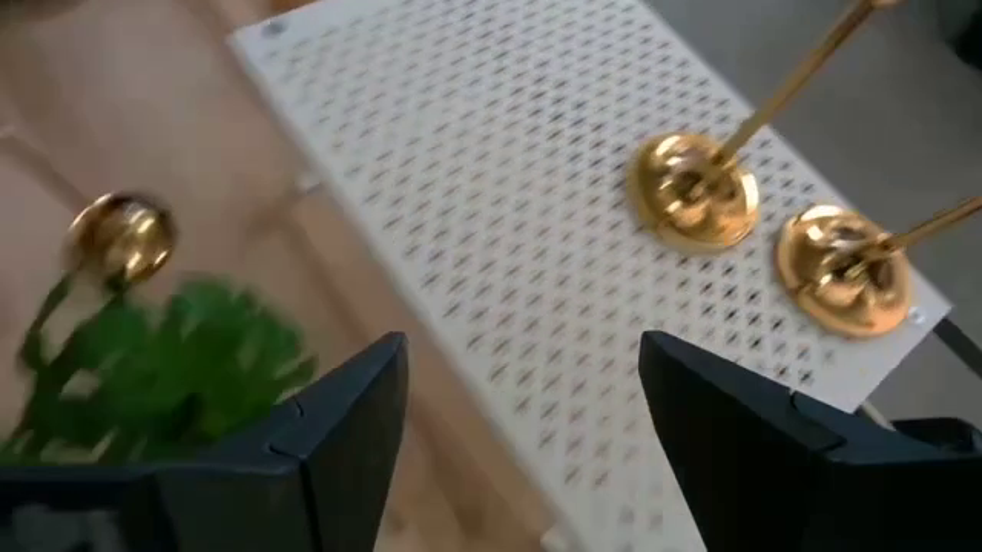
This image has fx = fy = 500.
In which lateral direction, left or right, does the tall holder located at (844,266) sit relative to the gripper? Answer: Right
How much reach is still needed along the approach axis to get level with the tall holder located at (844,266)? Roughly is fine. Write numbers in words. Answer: One hundred eighteen millimetres
